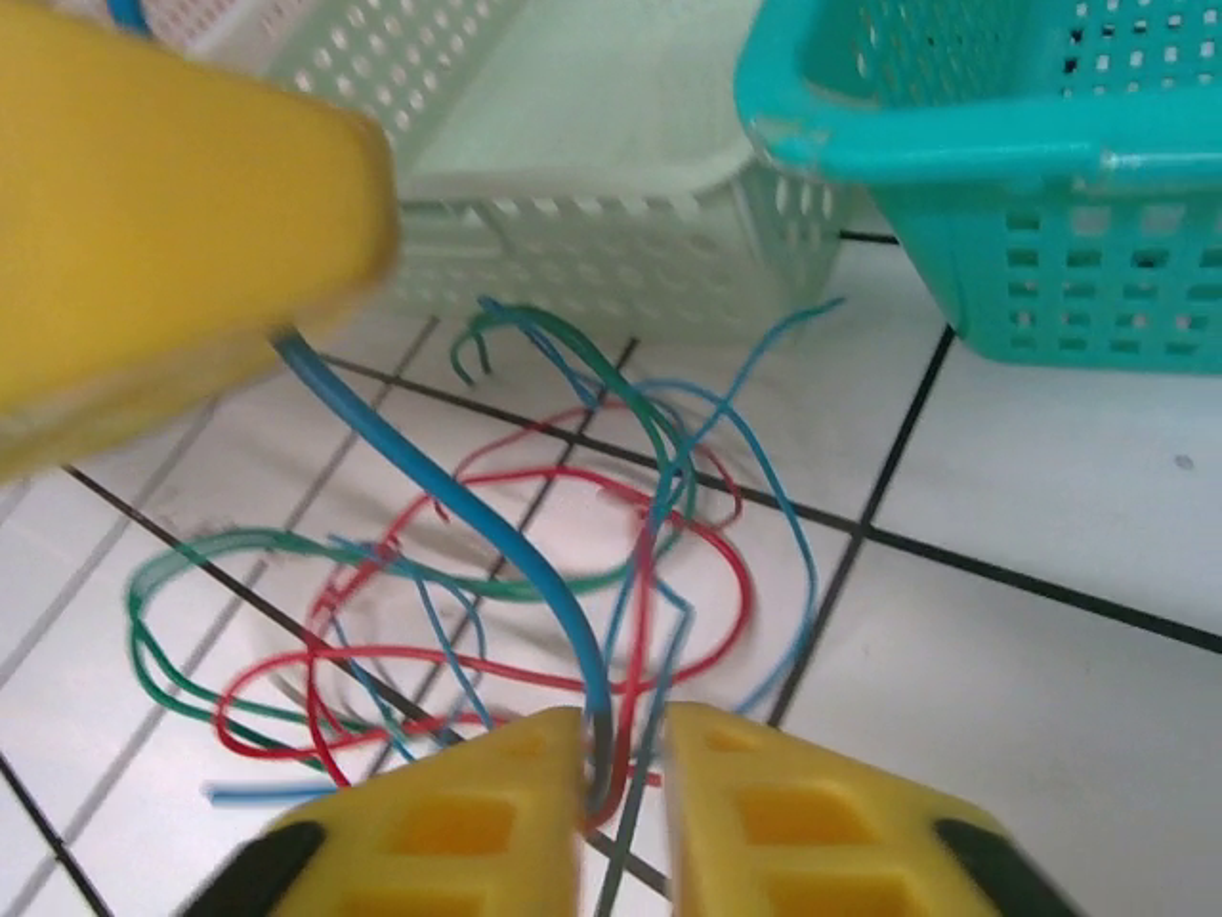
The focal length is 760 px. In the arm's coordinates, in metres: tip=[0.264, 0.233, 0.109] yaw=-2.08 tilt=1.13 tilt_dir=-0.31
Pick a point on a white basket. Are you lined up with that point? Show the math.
White basket: at (583, 180)
Spot straight below the gripper: (797, 860)
Gap right in the image ≈ -0.012 m
Gap up in the image ≈ 0.139 m
Image right, in the arm's axes = (cos(yaw), sin(yaw)) = (cos(-2.08), sin(-2.08)) = (-0.487, -0.873)
Image up, in the arm's axes = (-sin(yaw), cos(yaw)) = (0.873, -0.487)
Move = gap right * image right + gap up * image up = -0.012 * (-0.487, -0.873) + 0.139 * (0.873, -0.487) = (0.127, -0.057) m
Target = tip + move = (0.264, 0.233) + (0.127, -0.057) = (0.391, 0.176) m
Distance to move = sqrt(0.127^2 + (-0.057)^2) = 0.139 m
Lined up (within 0.02 m)? 0.139 >= 0.02, so no
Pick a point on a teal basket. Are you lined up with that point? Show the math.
Teal basket: at (1033, 142)
Spot straight below the gripper: (797, 860)
Gap right in the image ≈ 0.069 m
Gap up in the image ≈ 0.074 m
Image right, in the arm's axes = (cos(yaw), sin(yaw)) = (cos(-2.08), sin(-2.08)) = (-0.487, -0.873)
Image up, in the arm's axes = (-sin(yaw), cos(yaw)) = (0.873, -0.487)
Move = gap right * image right + gap up * image up = 0.069 * (-0.487, -0.873) + 0.074 * (0.873, -0.487) = (0.031, -0.096) m
Target = tip + move = (0.264, 0.233) + (0.031, -0.096) = (0.295, 0.137) m
Distance to move = sqrt(0.031^2 + (-0.096)^2) = 0.101 m
Lined up (within 0.02 m)? 0.101 >= 0.02, so no
